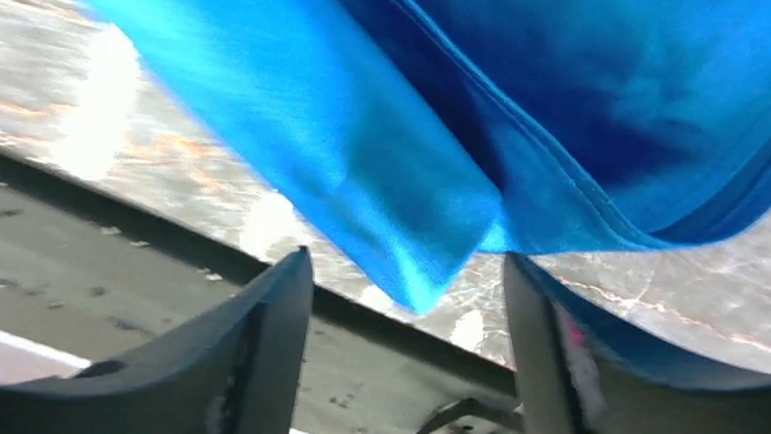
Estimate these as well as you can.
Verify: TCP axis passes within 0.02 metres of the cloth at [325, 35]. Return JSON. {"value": false}
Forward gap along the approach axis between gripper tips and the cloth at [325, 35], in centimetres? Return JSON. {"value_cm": 2.3}
